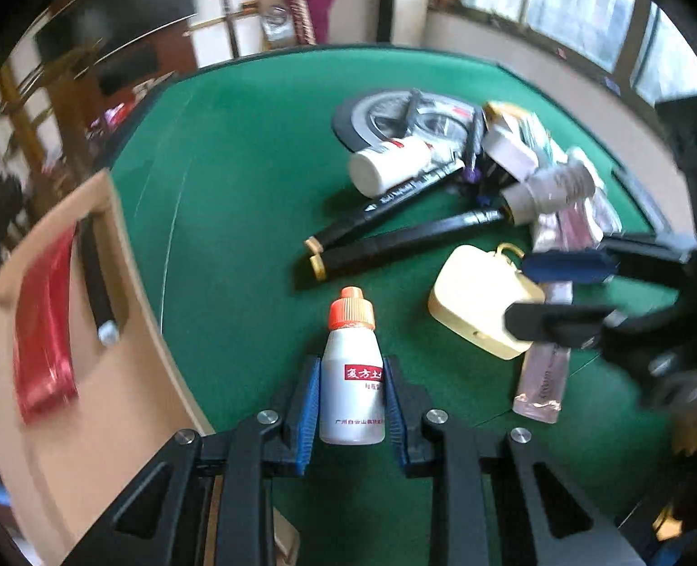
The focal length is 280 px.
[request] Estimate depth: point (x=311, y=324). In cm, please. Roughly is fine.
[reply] Close to 15 centimetres.
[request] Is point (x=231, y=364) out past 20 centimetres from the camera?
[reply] No.
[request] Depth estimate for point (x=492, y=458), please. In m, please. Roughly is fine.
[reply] The depth is 0.06 metres.
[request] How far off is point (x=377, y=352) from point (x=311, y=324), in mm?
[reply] Roughly 49 millimetres.
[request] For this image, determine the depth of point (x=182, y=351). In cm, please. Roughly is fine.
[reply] It's roughly 14 centimetres from the lens.
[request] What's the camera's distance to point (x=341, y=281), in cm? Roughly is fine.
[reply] Estimated at 16 centimetres.
